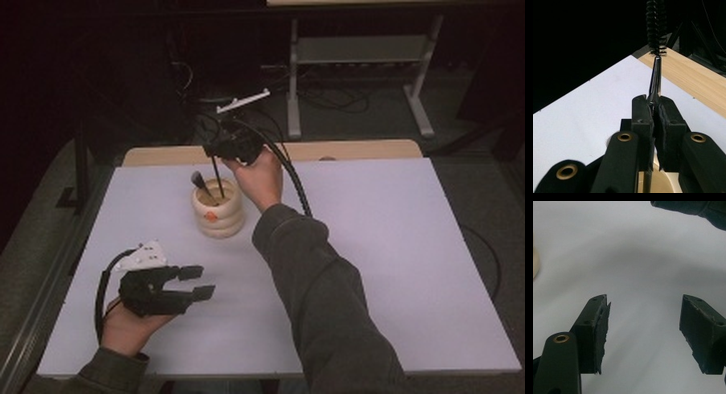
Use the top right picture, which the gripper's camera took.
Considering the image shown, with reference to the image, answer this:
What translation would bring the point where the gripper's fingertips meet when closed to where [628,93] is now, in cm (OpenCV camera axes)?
(-1.2, -1.2, 24.8)

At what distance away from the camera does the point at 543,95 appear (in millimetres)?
811

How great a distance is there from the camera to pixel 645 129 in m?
0.07

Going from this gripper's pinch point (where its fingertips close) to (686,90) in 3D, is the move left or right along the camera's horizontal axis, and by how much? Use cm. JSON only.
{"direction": "right", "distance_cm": 10.8}

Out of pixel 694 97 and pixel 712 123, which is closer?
pixel 712 123

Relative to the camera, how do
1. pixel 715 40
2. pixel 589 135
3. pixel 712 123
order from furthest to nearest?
pixel 715 40 > pixel 589 135 > pixel 712 123

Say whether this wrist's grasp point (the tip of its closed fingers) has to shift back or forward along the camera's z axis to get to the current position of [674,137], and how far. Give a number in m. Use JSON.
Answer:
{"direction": "back", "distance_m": 0.040}

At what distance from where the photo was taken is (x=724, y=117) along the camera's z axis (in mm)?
280

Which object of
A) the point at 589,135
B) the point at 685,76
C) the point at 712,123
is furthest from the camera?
the point at 685,76

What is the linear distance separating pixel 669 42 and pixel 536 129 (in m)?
1.12

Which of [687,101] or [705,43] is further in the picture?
[705,43]

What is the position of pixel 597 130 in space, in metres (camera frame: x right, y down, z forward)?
(-0.057, 0.062, 0.317)

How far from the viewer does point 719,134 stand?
264mm

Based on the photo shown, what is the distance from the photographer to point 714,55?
1.27 m

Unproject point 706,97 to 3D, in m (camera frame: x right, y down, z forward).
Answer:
(0.152, 0.002, 0.341)

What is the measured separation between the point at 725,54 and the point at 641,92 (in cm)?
114.8

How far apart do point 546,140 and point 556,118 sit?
0.157 ft

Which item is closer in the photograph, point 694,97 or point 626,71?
point 694,97

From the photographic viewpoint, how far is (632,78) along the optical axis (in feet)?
1.27

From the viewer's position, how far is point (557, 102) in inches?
15.27

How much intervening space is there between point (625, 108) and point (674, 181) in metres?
0.21

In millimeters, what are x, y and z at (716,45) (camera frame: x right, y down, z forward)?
(630, -369, 1243)

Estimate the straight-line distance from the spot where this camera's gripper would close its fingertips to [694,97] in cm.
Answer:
26.5

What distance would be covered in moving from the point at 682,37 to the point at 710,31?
0.658ft

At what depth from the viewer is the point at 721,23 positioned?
111.5 cm

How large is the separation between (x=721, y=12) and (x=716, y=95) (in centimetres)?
99.4

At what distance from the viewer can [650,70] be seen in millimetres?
392
